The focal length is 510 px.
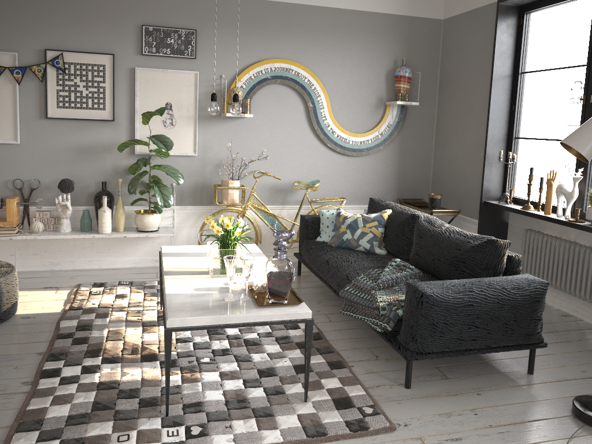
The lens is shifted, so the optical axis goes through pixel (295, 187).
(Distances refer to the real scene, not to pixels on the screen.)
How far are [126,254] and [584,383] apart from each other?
3.88 meters

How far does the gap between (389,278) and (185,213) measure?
247cm

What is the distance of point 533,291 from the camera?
116 inches

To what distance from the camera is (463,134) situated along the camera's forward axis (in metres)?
5.14

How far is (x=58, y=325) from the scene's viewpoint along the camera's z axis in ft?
11.4

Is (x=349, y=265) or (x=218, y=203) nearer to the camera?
(x=349, y=265)

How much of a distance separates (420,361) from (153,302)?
6.68 ft

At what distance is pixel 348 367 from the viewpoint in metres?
3.04

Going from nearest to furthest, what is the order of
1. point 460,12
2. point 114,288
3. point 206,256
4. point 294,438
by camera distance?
point 294,438 < point 206,256 < point 114,288 < point 460,12

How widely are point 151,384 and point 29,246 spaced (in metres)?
2.62

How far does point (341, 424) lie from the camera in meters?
2.45

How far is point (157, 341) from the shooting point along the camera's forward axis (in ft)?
10.8

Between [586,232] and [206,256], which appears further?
[586,232]

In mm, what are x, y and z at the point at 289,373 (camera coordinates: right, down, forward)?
(-35, 1071, 2944)

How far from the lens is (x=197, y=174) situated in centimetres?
502

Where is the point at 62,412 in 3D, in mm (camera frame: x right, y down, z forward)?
(-1113, 1076, 2441)

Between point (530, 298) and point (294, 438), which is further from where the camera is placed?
point (530, 298)

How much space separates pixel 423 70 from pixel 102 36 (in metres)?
3.26

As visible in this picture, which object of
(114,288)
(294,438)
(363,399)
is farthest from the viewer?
(114,288)

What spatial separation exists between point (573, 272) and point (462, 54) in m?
2.37

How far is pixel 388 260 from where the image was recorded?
13.1 ft

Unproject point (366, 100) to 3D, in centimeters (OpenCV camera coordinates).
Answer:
(75, -92, 540)

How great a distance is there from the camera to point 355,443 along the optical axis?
2334mm
